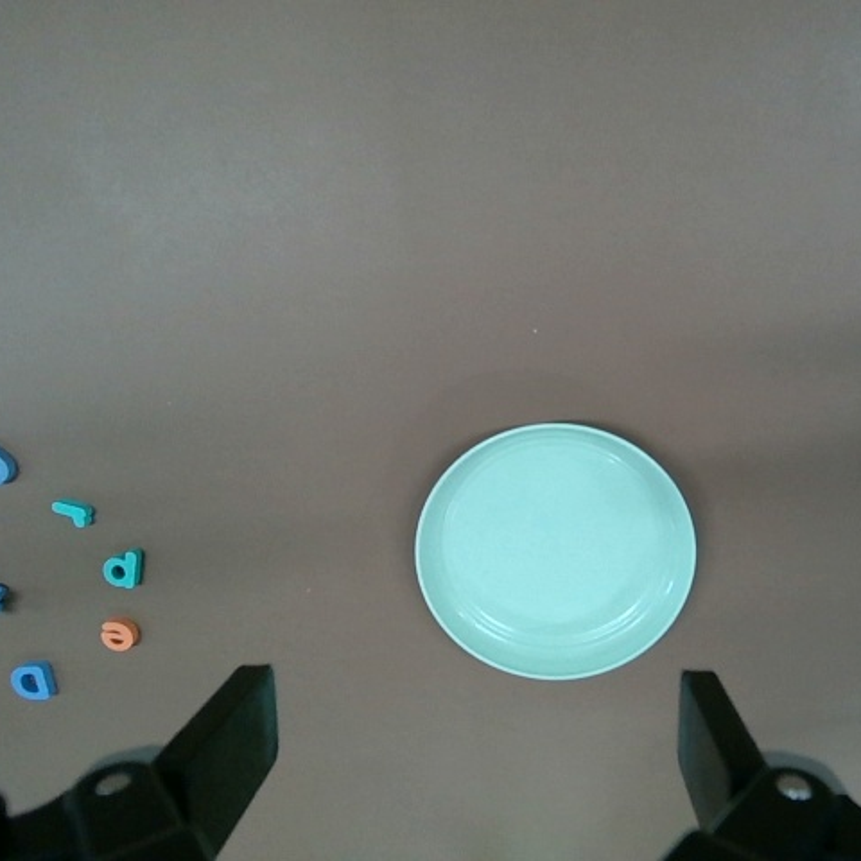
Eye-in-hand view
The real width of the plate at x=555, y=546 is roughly 0.20 m.
